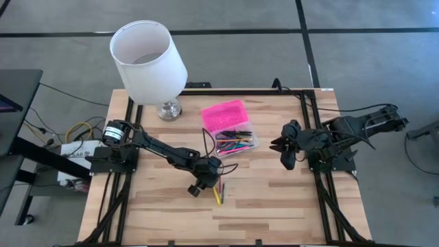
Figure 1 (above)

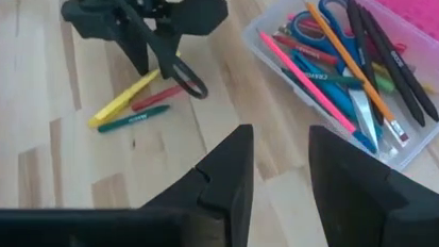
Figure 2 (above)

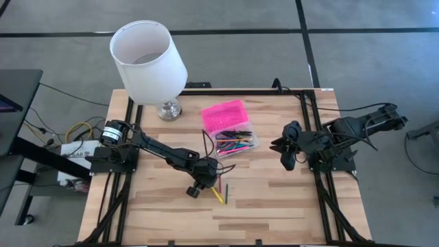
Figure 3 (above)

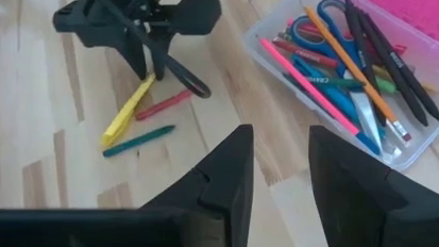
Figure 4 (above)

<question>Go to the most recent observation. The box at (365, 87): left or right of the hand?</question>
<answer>right</answer>
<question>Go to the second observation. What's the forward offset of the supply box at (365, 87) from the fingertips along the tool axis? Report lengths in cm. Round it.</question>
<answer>~23 centimetres</answer>
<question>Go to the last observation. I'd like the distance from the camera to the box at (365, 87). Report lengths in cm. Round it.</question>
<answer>~35 centimetres</answer>
